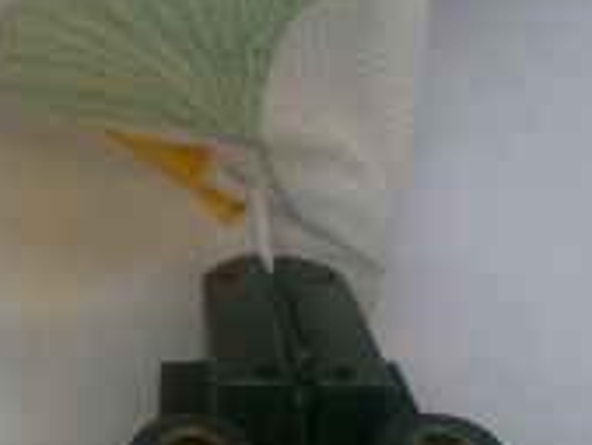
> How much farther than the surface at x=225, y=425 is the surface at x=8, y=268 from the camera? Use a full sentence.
With the surface at x=225, y=425 set to zero depth, the surface at x=8, y=268 sits at 0.048 m.
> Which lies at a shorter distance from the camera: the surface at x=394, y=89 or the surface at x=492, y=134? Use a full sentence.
Between the surface at x=394, y=89 and the surface at x=492, y=134, the one more in the foreground is the surface at x=394, y=89.
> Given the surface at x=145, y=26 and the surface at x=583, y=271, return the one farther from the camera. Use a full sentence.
Seen from the camera, of the surface at x=145, y=26 and the surface at x=583, y=271 the further one is the surface at x=583, y=271.
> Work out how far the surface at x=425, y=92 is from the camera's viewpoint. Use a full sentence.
The distance between the lens and the surface at x=425, y=92 is 0.160 m.
